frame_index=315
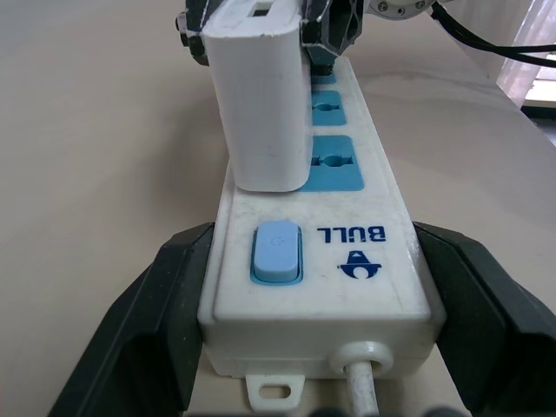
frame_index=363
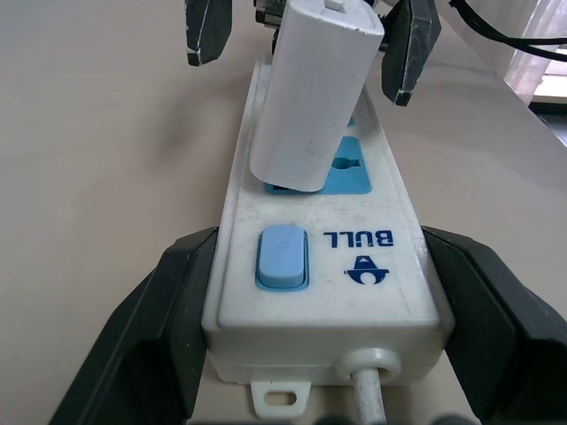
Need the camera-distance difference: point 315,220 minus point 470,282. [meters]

0.027m

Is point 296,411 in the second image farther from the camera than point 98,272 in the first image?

No

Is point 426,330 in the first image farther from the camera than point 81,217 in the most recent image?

No

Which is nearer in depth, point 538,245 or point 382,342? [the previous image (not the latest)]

Point 382,342

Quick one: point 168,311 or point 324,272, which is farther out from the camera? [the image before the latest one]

Point 324,272

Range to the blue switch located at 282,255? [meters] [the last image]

0.087m

